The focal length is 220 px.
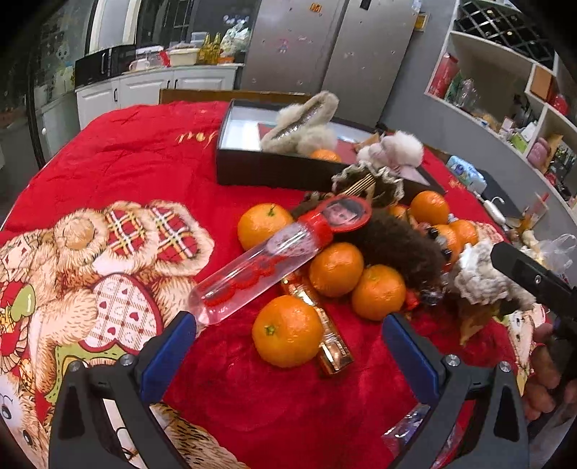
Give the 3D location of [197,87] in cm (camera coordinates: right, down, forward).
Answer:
(-63.5, -110.8, 113.7)

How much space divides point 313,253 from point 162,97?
0.637 m

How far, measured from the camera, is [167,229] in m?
0.152

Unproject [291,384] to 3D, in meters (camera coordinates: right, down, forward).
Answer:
(0.002, 0.075, 0.106)

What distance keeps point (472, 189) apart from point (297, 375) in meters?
0.734

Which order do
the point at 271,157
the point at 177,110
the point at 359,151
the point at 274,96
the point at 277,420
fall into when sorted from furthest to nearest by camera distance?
the point at 274,96 → the point at 177,110 → the point at 359,151 → the point at 271,157 → the point at 277,420

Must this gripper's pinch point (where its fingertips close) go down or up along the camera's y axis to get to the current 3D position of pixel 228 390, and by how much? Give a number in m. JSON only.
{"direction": "down", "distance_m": 0.040}

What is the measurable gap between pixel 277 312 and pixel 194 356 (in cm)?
5.4

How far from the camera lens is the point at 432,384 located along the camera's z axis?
2.17 inches

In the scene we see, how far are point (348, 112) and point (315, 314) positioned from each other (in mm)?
1395

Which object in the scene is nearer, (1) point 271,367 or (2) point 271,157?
(1) point 271,367

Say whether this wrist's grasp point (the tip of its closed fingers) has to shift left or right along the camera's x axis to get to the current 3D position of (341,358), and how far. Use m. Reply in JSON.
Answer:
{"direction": "right", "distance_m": 0.031}

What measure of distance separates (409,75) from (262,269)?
153.4cm

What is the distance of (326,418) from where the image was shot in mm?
94

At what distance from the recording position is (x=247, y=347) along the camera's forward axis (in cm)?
11.4

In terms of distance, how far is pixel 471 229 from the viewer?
5.75 inches

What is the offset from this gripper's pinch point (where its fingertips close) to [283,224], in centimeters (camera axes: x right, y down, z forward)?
(-0.4, -5.0, 1.5)

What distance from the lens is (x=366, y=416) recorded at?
0.317 ft

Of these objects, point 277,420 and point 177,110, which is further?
point 177,110

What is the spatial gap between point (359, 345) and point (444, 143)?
1194 mm

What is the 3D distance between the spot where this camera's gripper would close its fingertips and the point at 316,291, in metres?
0.022

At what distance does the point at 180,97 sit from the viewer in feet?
1.566

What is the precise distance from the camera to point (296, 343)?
0.099 meters

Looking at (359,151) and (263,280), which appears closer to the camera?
(263,280)

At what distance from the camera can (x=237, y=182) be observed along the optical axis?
20.6cm

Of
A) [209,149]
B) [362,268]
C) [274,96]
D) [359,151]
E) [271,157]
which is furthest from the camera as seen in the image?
[274,96]

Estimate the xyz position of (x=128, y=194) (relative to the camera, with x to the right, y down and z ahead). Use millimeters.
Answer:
(-154, -51, 166)
